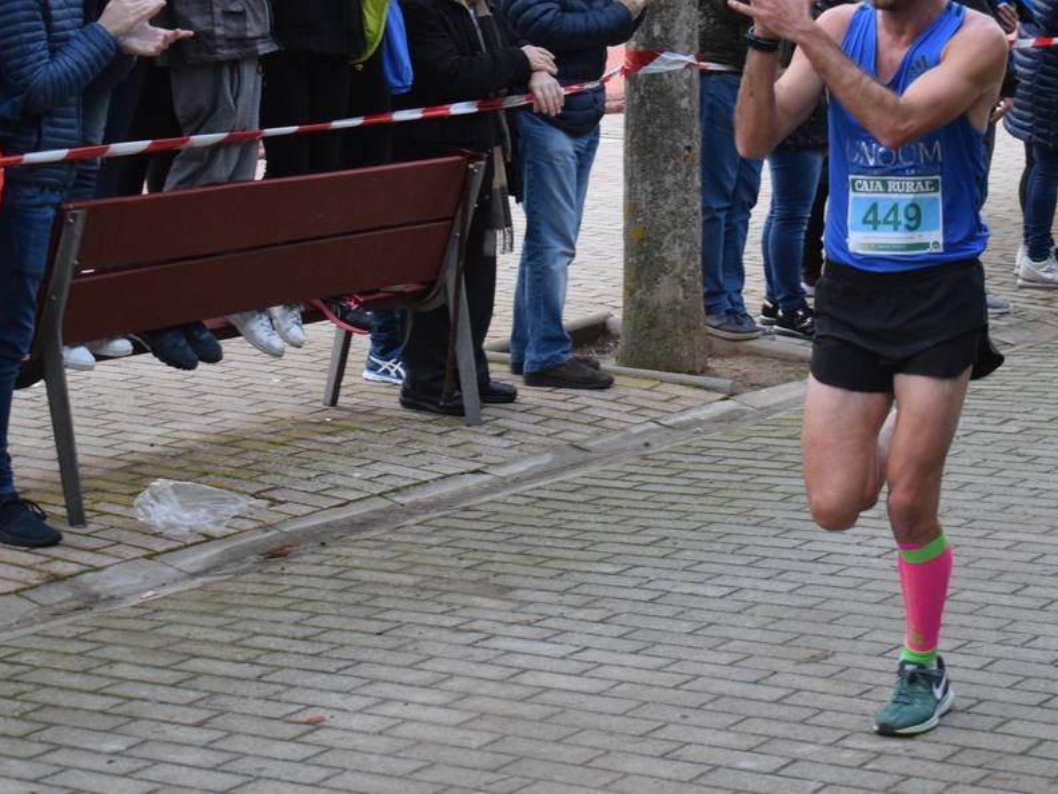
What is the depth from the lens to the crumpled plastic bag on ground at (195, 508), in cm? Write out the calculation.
Edge pixels: (136, 496), (251, 509)
Physical size across the view: about 36.4 cm
Size in the image = sqrt((251 - 136)^2 + (509 - 496)^2) = 116 px
Focal length: about 2300 px
Distance from the camera = focal length * physical size / size in the image = 2300 * 36.4 / 116 = 721.7 cm
